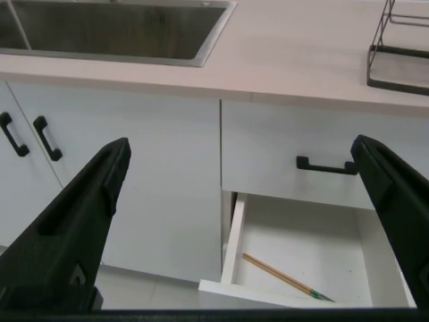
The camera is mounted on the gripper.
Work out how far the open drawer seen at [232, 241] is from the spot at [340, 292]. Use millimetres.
274 millimetres.
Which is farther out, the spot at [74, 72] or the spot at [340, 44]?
The spot at [340, 44].
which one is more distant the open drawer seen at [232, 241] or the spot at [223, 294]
The open drawer seen at [232, 241].
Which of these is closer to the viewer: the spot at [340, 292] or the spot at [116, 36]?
The spot at [340, 292].
